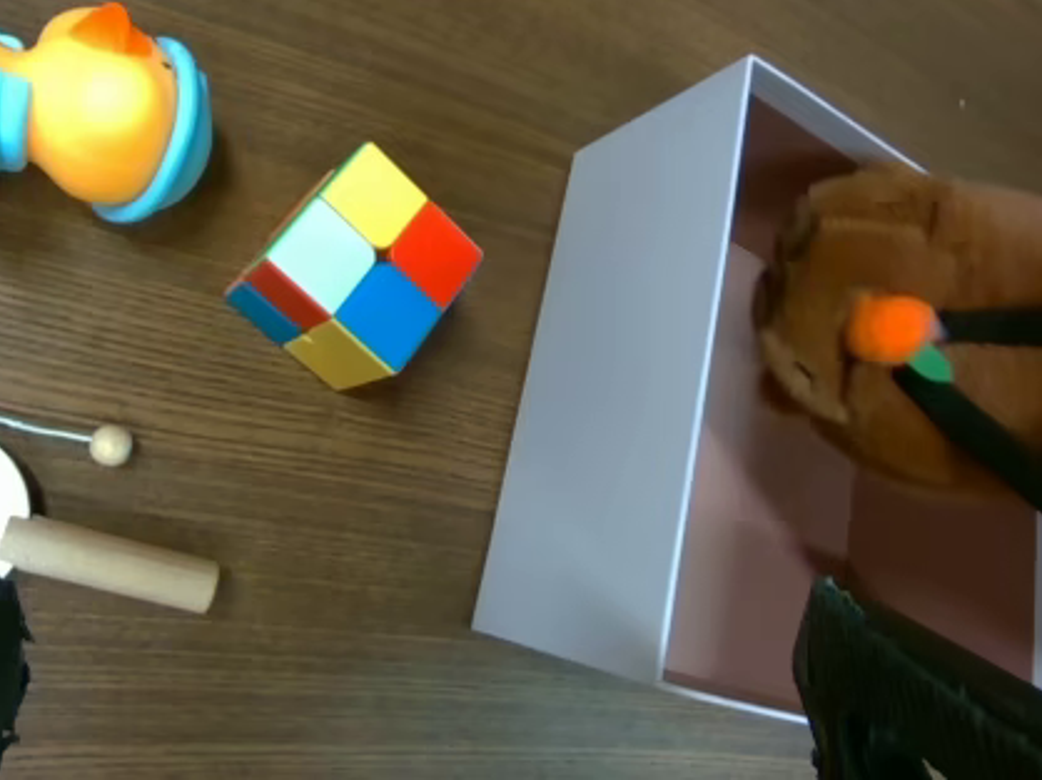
Suppose a detector swapped the horizontal pixel positions of the colourful puzzle cube located at 357,277 and the wooden handle, with x growing rightward. Would the x-value it gives the colourful puzzle cube located at 357,277 be too small or too large?
too small
Someone told to hand over the right one of the brown plush and the wooden handle, as seen in this photo, gives the brown plush. Was that wrong?
no
If the image is turned a quarter turn clockwise, does the brown plush end up lower or higher than the colourful puzzle cube located at 357,277?
lower
